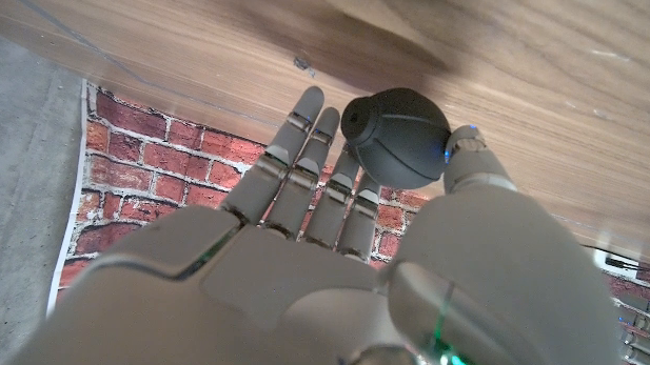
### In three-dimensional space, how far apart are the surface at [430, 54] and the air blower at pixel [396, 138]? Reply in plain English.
Straight-line distance, the surface at [430, 54] to the air blower at pixel [396, 138]: 4.8 centimeters.

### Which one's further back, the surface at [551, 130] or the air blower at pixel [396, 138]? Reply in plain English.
Of the surface at [551, 130] and the air blower at pixel [396, 138], the more distant from the viewpoint is the surface at [551, 130].

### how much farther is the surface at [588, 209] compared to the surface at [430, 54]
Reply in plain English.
The offset in depth of the surface at [588, 209] relative to the surface at [430, 54] is 18.3 centimeters.

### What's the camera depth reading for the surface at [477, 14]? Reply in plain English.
The range from the camera to the surface at [477, 14] is 9.5 centimeters.

